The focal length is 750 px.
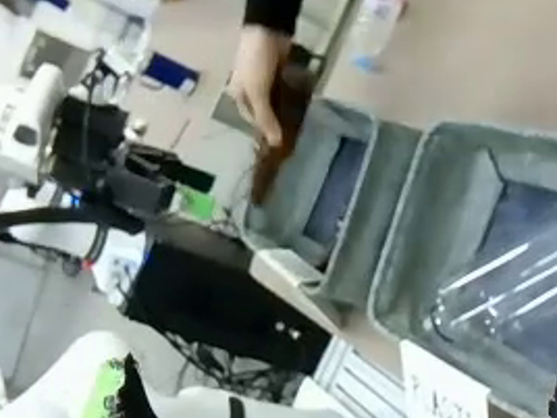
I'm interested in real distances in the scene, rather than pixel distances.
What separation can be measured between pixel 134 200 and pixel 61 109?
113 mm

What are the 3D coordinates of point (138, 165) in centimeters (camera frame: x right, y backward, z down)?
(-13.4, -71.7, -4.1)

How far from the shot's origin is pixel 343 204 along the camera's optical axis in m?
1.023

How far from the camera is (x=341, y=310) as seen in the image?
2.955 feet

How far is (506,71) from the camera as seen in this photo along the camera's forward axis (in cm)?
83.2

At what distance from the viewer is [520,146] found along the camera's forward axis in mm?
690

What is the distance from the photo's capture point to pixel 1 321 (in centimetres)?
497.4

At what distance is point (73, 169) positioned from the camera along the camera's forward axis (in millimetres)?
688

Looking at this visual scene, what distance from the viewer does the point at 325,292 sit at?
0.836 m

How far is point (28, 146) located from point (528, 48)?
21.39 inches

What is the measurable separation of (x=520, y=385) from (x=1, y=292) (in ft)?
15.845

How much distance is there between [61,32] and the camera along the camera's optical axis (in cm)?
531.3

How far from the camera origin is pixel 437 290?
77.0 cm

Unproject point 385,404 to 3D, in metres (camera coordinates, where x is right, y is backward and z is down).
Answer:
(0.145, -1.020, 0.270)

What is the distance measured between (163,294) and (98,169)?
1.301 metres

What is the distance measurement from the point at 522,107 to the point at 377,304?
26.8 centimetres

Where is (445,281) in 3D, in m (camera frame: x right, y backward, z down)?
(0.172, -0.769, 0.076)

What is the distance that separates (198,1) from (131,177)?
183.3 cm
